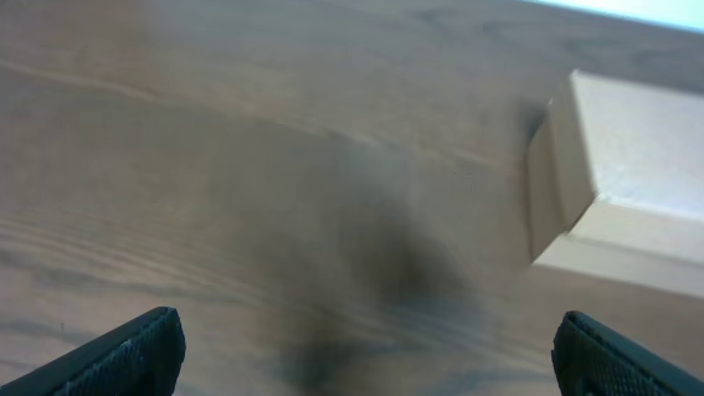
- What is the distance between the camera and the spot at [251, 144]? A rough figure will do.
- I'd estimate 45cm.
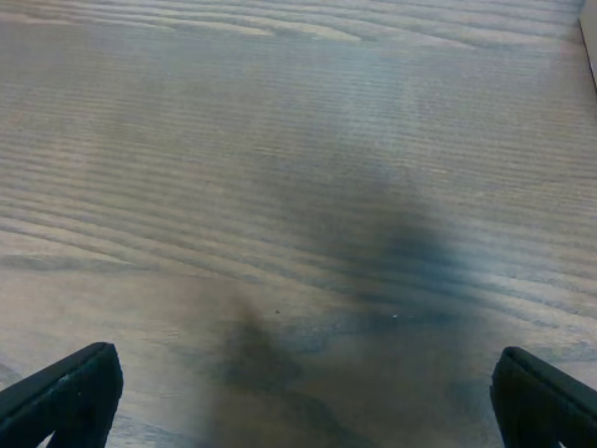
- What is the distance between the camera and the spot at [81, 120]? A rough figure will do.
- I'd estimate 31cm.
